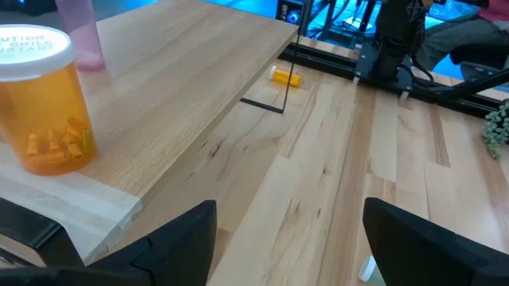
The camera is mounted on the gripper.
**If pixel size alone were used to judge real size, would that method overestimate or underestimate the wide orange bottle at pixel (28, 89) relative to the pink bottle at pixel (88, 61)?**
overestimate

**In a 180-degree rotated copy of this photo, is the gripper to the right of the wide orange bottle at pixel (28, 89)?**
no

**With fake shallow focus locked on the nearest part of the scene, which of the pink bottle at pixel (88, 61) or the wide orange bottle at pixel (28, 89) would look softer?**
the pink bottle

